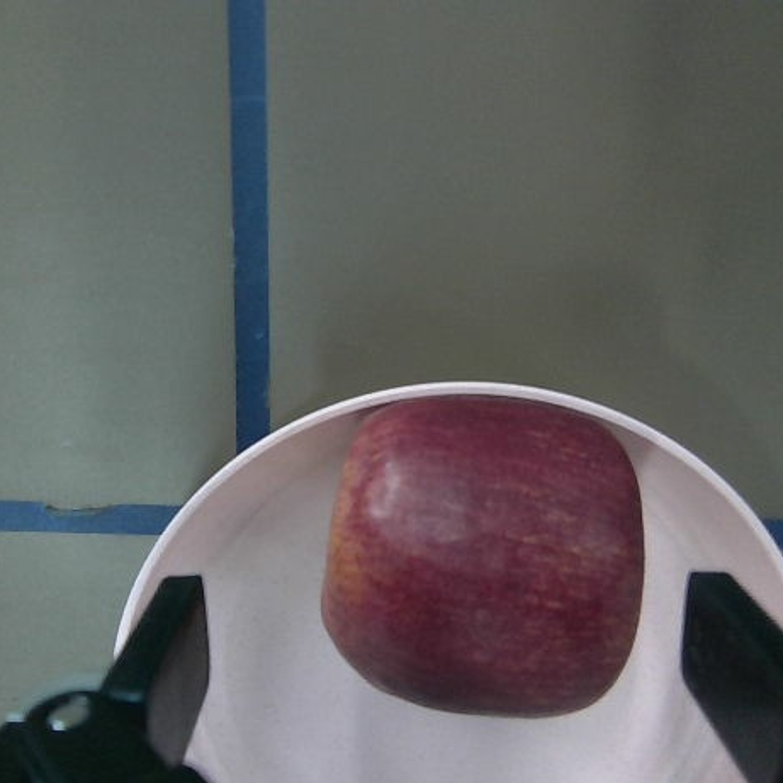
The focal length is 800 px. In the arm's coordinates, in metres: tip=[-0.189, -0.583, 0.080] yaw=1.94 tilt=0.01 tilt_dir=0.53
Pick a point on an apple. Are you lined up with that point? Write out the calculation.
Apple: pixel (481, 552)
Where the gripper would land: (443, 597)
Error right in the image ≈ 0.007 m
Error up in the image ≈ 0.010 m
Image right, in the arm's axes = (cos(yaw), sin(yaw)) = (cos(1.94), sin(1.94)) = (-0.361, 0.933)
Image up, in the arm's axes = (-sin(yaw), cos(yaw)) = (-0.933, -0.361)
Move = error right × image right + error up × image up = 0.007 × (-0.361, 0.933) + 0.010 × (-0.933, -0.361) = (-0.012, 0.003) m
New position = tip + move = (-0.189, -0.583) + (-0.012, 0.003) = (-0.201, -0.580) m
Distance to move = √((-0.012)² + 0.003²) = 0.012 m
Lined up (within 0.02 m)? 0.012 < 0.02, so yes
